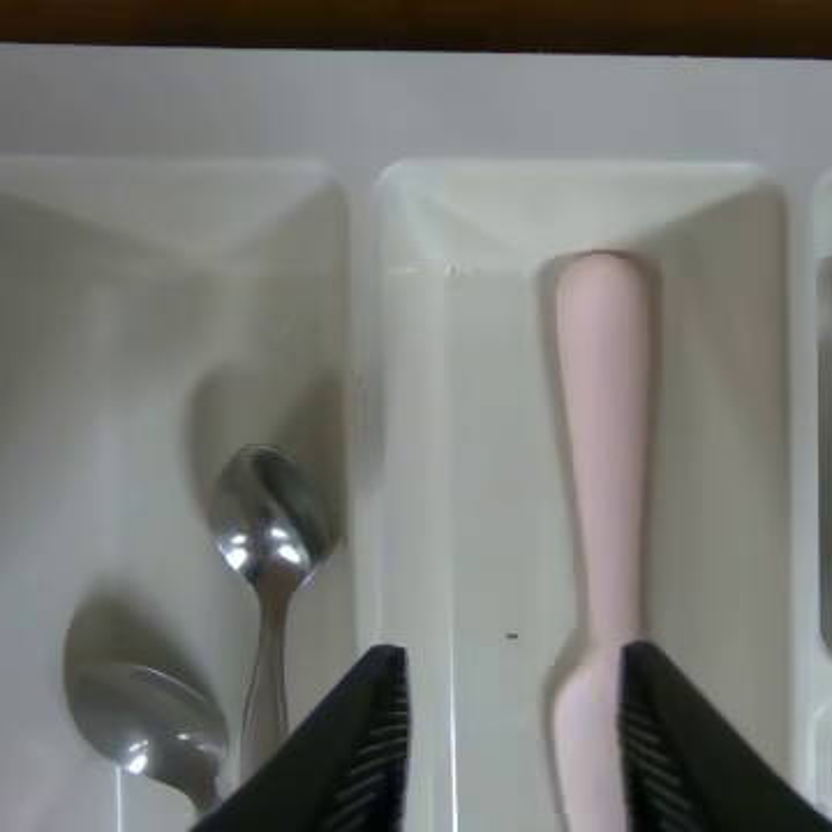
Q1. With x increasing to the right across the image, is the x-coordinate of the steel spoon at x=151, y=724 greater than that of the handle at x=602, y=287?
A1. no

Q2. If your gaze crosses the photo side to side and lands on the steel spoon at x=151, y=724 later than the handle at x=602, y=287, which edge is it heading toward, right or left?
A2. left

